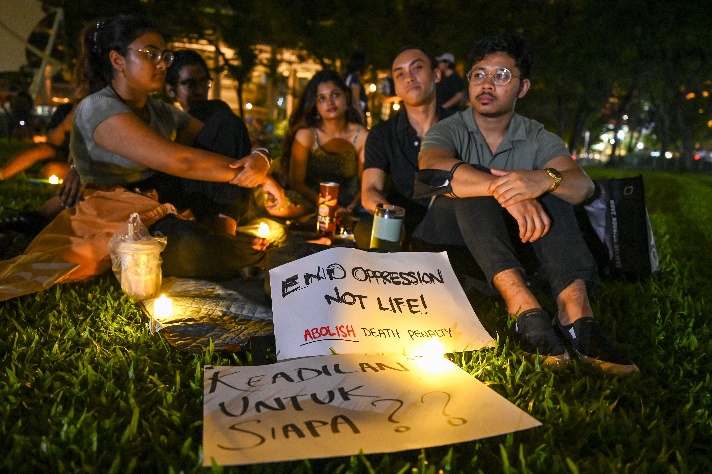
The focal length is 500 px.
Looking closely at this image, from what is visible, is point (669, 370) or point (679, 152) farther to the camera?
point (679, 152)

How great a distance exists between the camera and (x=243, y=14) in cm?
1834

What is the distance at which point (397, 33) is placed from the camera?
21234mm

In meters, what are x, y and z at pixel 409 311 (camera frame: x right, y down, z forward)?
(0.24, 0.34, 2.33)

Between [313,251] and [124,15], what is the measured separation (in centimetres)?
195

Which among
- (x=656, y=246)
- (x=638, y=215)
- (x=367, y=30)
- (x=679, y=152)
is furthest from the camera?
(x=679, y=152)

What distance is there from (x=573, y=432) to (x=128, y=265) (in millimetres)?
2187

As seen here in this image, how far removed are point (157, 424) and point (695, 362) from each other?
2.21 m

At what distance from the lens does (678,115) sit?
925 inches

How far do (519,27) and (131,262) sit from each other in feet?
73.5

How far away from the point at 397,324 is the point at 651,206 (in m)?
7.27

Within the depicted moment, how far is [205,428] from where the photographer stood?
58.4 inches

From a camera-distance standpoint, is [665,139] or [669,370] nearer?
[669,370]

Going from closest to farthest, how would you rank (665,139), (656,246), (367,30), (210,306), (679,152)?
(210,306), (656,246), (367,30), (665,139), (679,152)

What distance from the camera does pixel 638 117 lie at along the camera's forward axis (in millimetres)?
45281

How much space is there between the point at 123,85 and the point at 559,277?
9.03 ft

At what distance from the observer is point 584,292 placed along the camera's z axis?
2.40 metres

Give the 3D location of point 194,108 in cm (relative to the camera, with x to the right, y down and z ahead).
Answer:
(-153, -122, 480)

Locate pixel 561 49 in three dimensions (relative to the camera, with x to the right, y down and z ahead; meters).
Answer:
(8.66, -7.90, 21.25)

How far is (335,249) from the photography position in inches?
96.9

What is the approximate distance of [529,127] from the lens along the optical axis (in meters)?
3.12

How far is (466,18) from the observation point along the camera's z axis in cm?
2142

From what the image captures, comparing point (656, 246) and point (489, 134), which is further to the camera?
point (656, 246)
